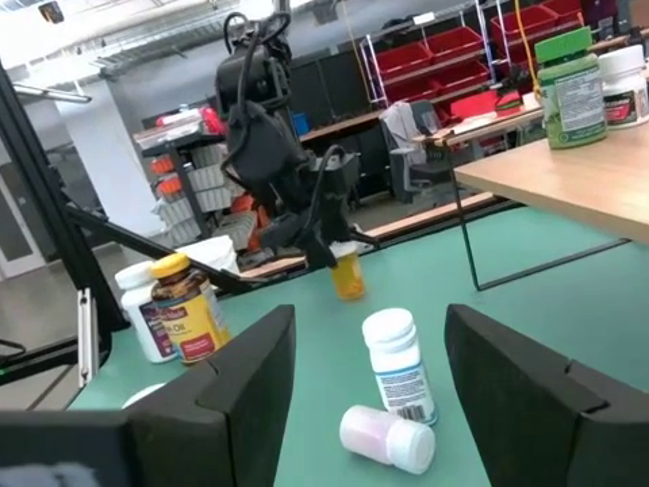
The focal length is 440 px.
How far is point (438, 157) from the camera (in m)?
3.197
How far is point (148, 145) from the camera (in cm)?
254.8
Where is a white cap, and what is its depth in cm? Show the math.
Position in the image: (411, 444)
Opposite edges: (386, 438), (432, 453)
Size in pixels = sqrt((432 - 386)^2 + (453 - 438)^2) = 48 px
True size ≈ 3.3 cm
Depth = focal length * true size / size in pixels = 440 * 3.3 / 48 = 30.2 cm
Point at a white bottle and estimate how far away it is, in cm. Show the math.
Position in the image: (387, 326)
Opposite edges: (376, 375), (423, 362)
Size in pixels = sqrt((423 - 376)^2 + (375 - 362)^2) = 49 px
True size ≈ 3.5 cm
Depth = focal length * true size / size in pixels = 440 * 3.5 / 49 = 31.4 cm
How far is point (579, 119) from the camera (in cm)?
38.0
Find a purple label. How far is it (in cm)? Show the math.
Position in the image: (150, 311)
Opposite edges: (146, 304), (170, 355)
Size in pixels = sqrt((170 - 146)^2 + (355 - 304)^2) = 56 px
True size ≈ 7.5 cm
Depth = focal length * true size / size in pixels = 440 * 7.5 / 56 = 58.9 cm
